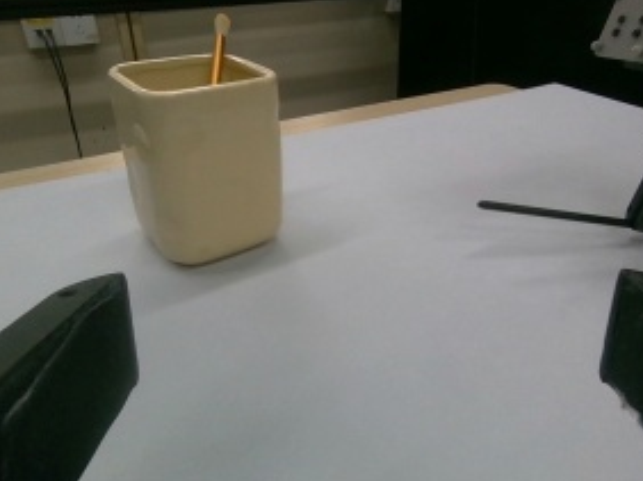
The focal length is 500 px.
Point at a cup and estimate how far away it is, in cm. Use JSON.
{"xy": [197, 126], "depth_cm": 26.2}
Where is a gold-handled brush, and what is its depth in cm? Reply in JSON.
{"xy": [224, 23], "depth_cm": 32.2}
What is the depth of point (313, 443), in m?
0.207
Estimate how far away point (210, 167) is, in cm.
27.8
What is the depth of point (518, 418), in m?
0.219
